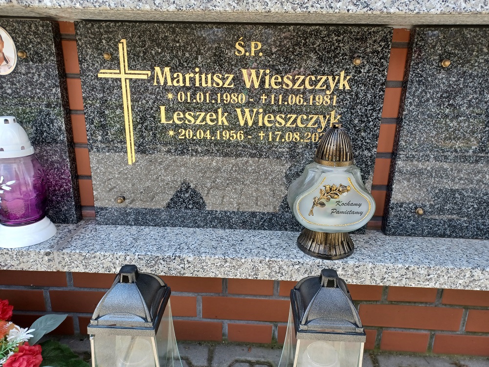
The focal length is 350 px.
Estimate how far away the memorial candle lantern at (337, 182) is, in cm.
69.0
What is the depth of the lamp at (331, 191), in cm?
69.0
